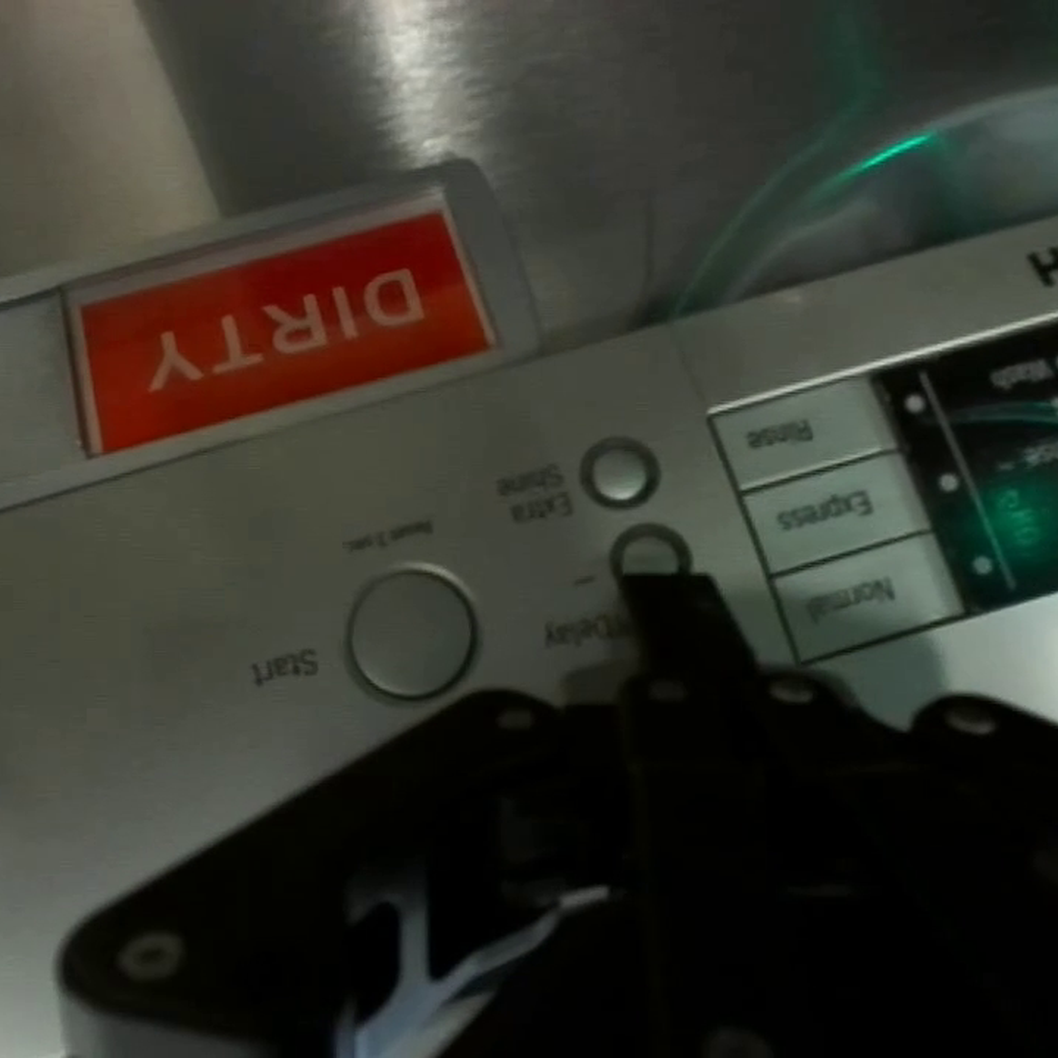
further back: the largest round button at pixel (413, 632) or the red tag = red tag
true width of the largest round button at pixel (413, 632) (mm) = 22
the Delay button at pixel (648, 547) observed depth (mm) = 180
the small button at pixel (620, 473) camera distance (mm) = 184
